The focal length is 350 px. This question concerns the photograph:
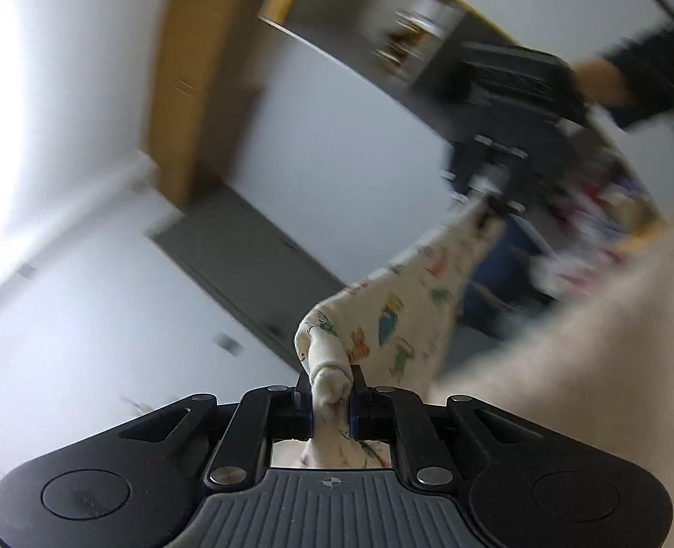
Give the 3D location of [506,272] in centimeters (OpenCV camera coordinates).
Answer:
(74.2, -1.5, 139.4)

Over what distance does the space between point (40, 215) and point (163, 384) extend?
1.373 m

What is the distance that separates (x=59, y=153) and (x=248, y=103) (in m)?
1.310

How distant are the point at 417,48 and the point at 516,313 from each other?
1.242m

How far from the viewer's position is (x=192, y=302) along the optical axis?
2.024 m

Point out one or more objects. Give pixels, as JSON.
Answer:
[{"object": "cartoon-print garment", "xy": [405, 315]}]

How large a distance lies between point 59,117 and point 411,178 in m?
2.099

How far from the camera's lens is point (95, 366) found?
156.1 cm

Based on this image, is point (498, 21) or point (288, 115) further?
point (288, 115)

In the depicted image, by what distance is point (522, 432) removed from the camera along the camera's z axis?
71mm

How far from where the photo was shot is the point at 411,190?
76.98 inches

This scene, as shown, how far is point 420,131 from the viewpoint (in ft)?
5.651

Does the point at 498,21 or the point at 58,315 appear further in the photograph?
the point at 58,315

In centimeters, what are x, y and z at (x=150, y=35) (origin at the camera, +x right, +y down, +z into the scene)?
(-112.5, -148.9, 152.7)

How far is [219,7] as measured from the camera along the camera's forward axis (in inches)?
50.88

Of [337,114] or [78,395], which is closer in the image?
[78,395]

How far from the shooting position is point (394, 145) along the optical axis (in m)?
1.849

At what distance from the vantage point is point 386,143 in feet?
6.130
